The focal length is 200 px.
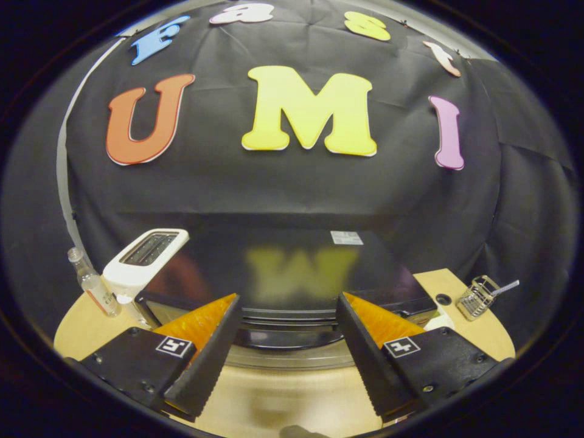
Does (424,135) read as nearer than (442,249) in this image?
Yes

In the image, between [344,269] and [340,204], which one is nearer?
[344,269]

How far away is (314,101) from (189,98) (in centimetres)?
33.8

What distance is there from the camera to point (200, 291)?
0.568ft

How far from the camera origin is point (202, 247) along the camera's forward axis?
0.871 ft

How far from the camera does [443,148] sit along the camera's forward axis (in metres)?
0.448

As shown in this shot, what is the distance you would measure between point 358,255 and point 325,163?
30.3 centimetres

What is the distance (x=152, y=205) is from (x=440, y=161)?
86.8 cm

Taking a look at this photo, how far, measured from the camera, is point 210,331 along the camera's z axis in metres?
0.086

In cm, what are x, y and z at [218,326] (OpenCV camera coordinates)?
(-4.4, 7.3, 9.4)

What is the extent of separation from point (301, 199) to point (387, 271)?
0.313 meters

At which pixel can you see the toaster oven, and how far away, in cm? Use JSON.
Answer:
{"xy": [298, 274], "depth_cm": 21.4}

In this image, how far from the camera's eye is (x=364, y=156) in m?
0.469

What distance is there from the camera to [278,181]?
0.468 m

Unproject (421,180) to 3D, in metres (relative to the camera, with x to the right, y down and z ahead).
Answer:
(0.393, -0.137, 0.491)

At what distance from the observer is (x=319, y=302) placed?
0.169 meters

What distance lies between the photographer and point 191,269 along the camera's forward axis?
208 millimetres

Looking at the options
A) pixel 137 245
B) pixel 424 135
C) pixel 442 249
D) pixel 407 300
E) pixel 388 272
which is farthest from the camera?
pixel 442 249
